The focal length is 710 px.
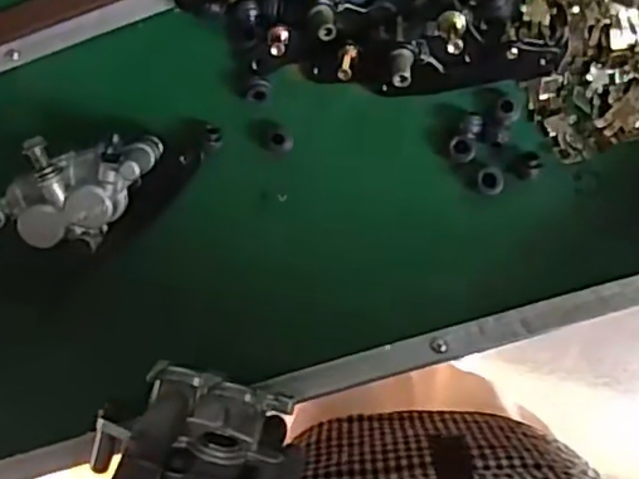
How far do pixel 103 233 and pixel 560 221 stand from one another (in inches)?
11.17

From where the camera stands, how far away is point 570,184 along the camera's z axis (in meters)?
0.428

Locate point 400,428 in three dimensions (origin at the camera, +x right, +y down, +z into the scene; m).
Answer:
(0.075, 0.171, 0.672)

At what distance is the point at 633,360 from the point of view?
3.759 feet

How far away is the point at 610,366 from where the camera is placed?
3.773 ft

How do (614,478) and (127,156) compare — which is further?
(614,478)

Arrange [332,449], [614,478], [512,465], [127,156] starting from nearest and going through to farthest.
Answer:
1. [127,156]
2. [512,465]
3. [332,449]
4. [614,478]

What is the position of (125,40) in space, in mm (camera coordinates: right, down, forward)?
(-133, -136, 470)

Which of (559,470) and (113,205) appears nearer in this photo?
(113,205)

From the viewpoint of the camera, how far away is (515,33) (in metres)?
0.419

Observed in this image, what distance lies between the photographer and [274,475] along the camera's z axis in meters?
0.434

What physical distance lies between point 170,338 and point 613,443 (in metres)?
0.926

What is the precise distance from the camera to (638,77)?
416 mm

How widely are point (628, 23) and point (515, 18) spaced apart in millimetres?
66

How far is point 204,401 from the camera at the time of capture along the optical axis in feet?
1.461

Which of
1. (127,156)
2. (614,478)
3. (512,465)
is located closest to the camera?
(127,156)

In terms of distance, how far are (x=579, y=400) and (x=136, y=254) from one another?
35.87 inches

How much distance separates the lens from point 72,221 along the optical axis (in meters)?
0.427

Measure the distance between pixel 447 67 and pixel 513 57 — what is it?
0.040m

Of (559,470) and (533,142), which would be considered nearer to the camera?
(533,142)

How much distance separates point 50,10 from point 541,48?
332 millimetres

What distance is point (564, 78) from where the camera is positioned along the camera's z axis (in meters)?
0.424

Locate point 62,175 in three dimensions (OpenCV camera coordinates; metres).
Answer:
(-0.156, -0.040, 0.426)
